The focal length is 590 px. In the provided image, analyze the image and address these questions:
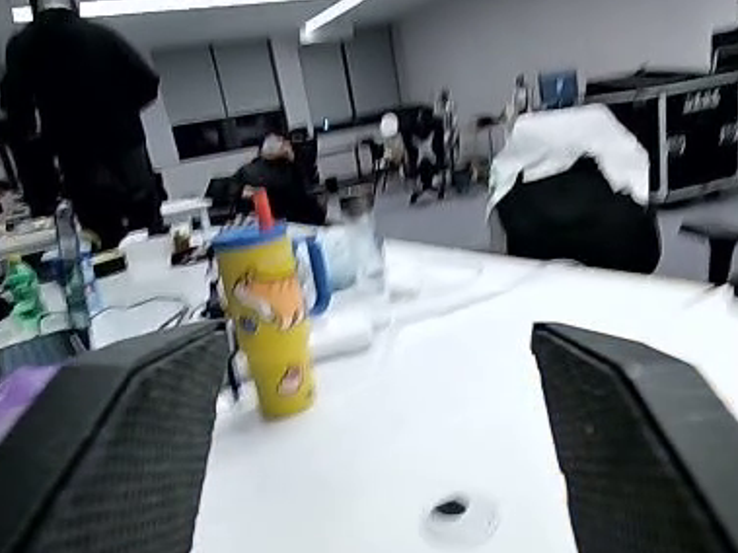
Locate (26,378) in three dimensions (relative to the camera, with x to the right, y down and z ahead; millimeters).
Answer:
(-410, 123, 705)

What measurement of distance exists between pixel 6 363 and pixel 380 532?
2.748 ft

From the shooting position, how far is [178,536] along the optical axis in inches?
3.06

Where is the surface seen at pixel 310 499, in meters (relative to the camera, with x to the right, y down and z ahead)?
(-0.048, 0.185, 0.482)

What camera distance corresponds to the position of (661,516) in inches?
2.39

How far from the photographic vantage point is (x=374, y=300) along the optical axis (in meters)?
0.99

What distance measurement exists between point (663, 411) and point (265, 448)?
557mm

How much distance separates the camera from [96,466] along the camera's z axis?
0.196 feet

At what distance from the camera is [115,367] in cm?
7.2

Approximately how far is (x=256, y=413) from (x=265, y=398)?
0.111 ft

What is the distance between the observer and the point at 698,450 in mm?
60

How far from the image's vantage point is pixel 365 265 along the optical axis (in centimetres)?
102.2

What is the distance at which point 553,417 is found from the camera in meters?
0.09

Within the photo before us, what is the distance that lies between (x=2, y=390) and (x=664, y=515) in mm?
783

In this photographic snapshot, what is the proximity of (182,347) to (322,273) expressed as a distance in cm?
61.3

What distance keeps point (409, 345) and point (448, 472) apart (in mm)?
298

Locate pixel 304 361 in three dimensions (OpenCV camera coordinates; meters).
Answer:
(-0.071, 0.094, 0.643)

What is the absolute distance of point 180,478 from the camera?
0.08 meters
